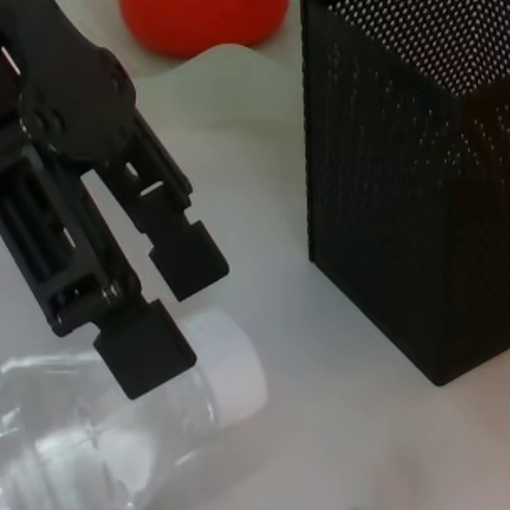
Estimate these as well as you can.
Is the cap's width bigger than 3 cm?
Options: No | Yes
Answer:
No
how long is the thing, the cap
No need to be exact.
Answer:
3 cm.
The cap — depth?
Options: 27 cm | 54 cm
Answer:
27 cm
